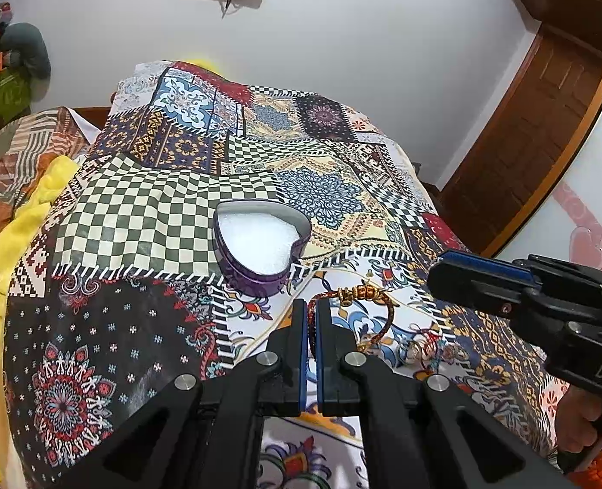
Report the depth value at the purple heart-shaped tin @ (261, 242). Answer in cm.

about 25.6 cm

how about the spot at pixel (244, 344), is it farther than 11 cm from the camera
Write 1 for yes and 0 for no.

1

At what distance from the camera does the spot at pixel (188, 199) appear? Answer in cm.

about 28.7 cm

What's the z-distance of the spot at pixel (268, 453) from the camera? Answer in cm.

about 11.6 cm

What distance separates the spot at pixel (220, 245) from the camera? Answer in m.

about 0.233 m

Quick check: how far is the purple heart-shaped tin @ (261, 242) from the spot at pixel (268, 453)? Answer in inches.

about 7.3 in

